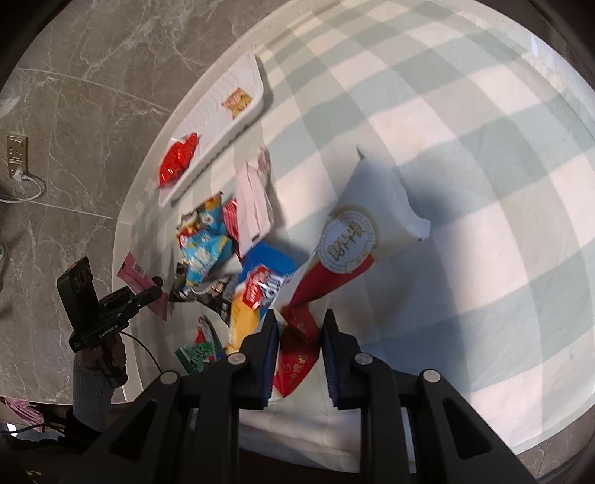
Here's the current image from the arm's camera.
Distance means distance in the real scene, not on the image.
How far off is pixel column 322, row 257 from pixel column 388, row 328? 9.0 centimeters
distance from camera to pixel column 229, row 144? 28.7 centimeters
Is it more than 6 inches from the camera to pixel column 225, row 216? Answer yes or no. yes
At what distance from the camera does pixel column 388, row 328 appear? 13.8 centimeters
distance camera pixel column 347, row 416 14.2 centimeters
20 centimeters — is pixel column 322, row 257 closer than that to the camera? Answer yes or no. yes
